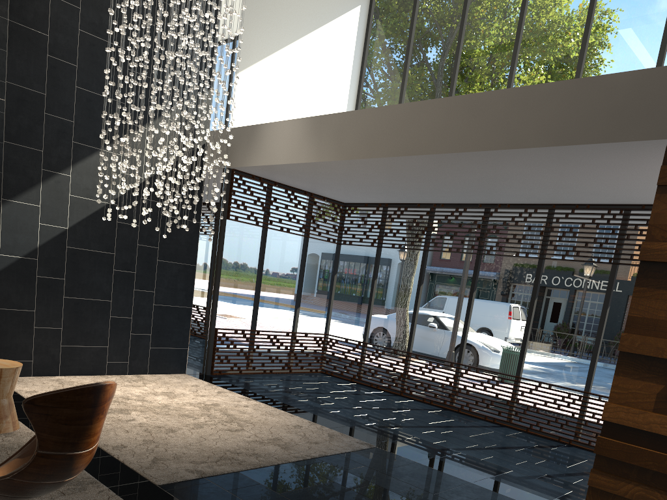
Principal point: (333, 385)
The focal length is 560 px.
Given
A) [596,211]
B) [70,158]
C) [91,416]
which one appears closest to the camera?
[91,416]

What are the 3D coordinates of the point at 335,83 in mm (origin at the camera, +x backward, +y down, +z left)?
(-8477, -4558, -25)

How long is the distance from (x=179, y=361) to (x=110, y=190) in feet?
8.59

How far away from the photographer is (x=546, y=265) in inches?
272

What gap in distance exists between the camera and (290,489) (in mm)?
4013

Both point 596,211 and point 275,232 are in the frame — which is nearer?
point 596,211

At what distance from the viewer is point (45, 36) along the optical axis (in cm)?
566

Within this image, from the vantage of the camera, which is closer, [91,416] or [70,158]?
[91,416]

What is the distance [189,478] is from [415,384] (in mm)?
4830

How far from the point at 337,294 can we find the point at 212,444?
506cm

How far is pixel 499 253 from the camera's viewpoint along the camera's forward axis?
732 centimetres

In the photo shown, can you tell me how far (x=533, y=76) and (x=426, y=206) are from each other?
2.01 m

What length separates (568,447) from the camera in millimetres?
6597

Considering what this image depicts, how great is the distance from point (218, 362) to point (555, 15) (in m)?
6.08

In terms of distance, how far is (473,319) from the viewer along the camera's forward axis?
7.61 metres

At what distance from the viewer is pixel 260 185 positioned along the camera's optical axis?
7783 millimetres

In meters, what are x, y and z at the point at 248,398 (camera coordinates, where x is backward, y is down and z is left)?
(-6.72, 0.17, 1.02)

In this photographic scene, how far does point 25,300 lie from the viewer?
6.06 metres

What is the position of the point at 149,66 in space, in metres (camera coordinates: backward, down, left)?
(-6.46, -3.66, 2.12)

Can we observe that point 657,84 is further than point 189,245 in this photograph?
No

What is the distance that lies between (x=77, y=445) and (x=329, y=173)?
5.38 meters

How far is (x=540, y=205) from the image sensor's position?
22.6 ft

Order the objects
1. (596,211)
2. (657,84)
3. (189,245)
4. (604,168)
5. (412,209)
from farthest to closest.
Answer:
1. (412,209)
2. (189,245)
3. (596,211)
4. (604,168)
5. (657,84)
